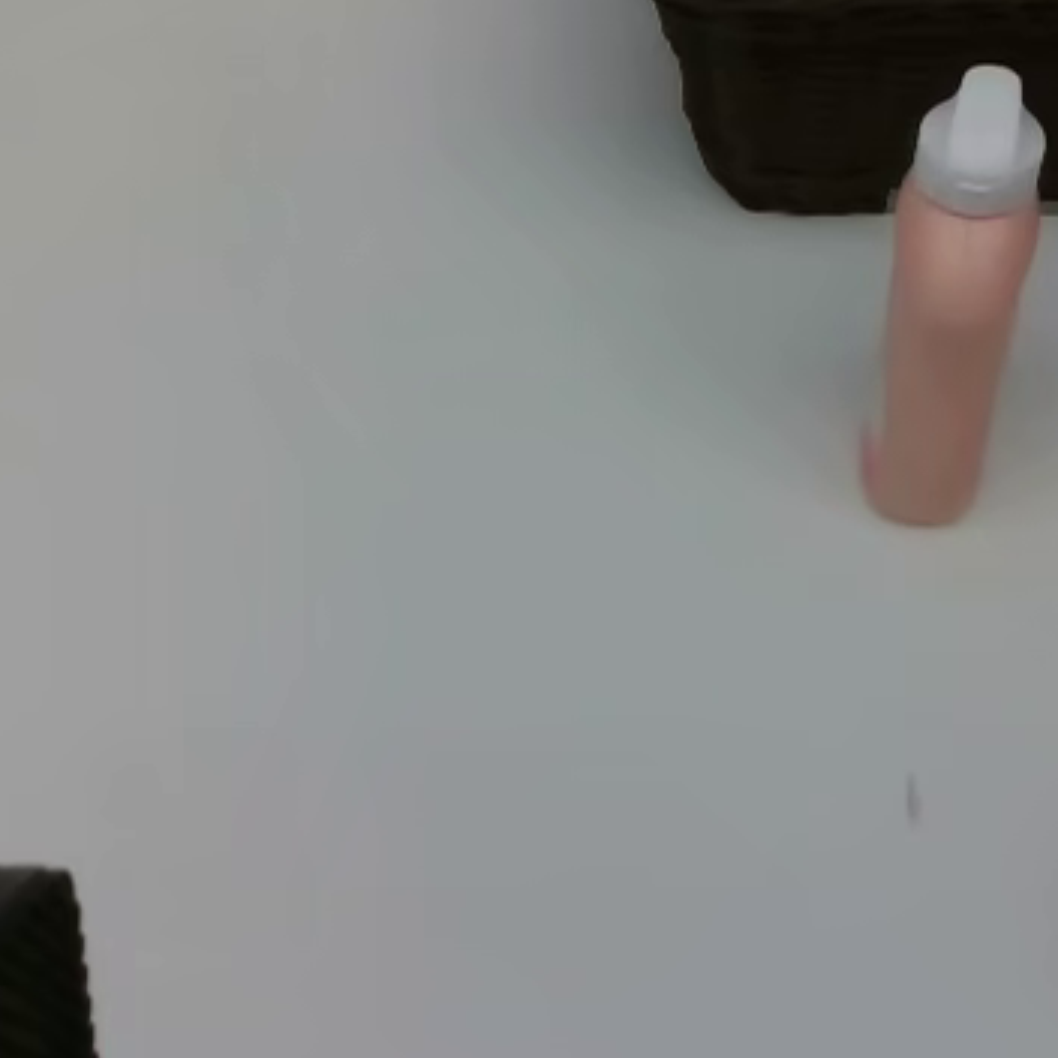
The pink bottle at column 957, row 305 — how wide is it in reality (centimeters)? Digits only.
2.8
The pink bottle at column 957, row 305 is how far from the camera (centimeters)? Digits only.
40.6
